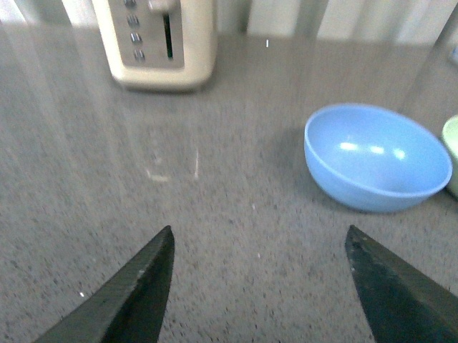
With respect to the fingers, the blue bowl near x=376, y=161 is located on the right.
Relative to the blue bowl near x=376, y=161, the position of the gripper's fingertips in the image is lower.
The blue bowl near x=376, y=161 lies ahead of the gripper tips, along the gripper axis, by 20.9 centimetres.
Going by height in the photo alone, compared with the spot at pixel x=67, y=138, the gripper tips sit lower.
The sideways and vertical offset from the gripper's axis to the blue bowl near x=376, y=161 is 15.8 centimetres to the right and 7.7 centimetres down.
